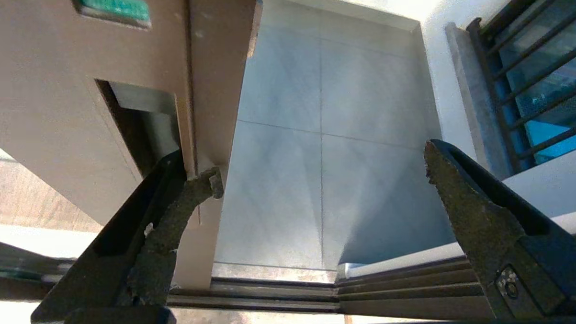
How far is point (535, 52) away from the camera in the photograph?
1.49 metres

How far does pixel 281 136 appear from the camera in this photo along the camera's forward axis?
1517 mm

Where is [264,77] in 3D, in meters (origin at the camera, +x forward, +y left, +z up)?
(1.630, 0.129, 0.446)

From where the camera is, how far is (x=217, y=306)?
1.10 m

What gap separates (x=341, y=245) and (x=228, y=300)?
1.791 ft

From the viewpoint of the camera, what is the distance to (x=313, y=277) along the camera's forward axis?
128.4cm

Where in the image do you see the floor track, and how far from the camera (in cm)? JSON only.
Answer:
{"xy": [276, 297], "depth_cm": 118.8}

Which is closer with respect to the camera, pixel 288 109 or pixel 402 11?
pixel 288 109

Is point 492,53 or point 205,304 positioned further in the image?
point 492,53

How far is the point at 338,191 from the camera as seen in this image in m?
1.48

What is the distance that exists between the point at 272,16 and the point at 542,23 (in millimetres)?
1393

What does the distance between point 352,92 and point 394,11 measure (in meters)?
0.91

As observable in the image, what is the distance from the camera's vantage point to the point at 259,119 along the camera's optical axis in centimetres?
152.2

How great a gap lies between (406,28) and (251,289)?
1986 millimetres

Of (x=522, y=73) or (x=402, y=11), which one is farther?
(x=402, y=11)

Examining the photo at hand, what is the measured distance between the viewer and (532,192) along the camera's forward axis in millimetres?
1225

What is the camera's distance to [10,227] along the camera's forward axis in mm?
1094

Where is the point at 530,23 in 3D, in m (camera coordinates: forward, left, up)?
(1.540, -1.229, 0.701)
